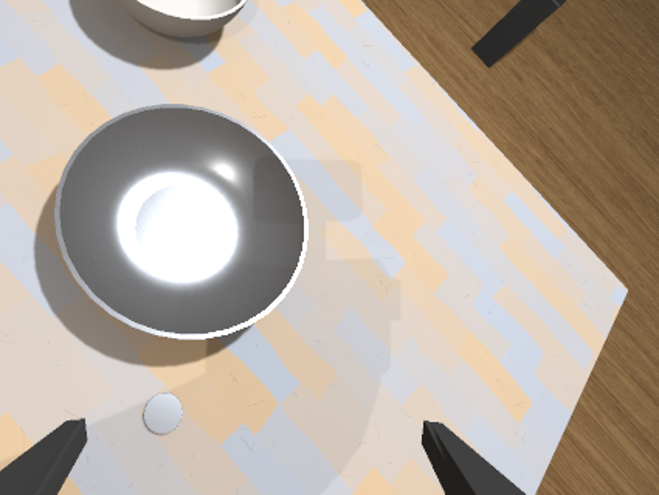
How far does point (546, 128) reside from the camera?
6.604 ft

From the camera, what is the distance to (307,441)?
0.33 metres

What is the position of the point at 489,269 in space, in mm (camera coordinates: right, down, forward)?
(155, 22, 463)

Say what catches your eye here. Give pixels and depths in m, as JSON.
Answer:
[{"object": "coin", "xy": [163, 413], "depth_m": 0.285}, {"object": "bowl", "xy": [180, 221], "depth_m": 0.328}]

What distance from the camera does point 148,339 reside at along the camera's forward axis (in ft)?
0.97

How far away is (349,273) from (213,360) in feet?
0.46

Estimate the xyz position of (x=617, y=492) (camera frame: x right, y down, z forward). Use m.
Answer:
(0.880, 0.761, 1.530)

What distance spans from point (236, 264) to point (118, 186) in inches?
4.18

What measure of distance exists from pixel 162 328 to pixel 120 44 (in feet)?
0.83

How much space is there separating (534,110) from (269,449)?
2.06m

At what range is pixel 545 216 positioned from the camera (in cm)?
52.6

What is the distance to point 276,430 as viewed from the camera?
0.32 meters

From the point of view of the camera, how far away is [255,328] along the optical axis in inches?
13.16

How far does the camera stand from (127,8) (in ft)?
1.08

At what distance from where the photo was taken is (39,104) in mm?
309
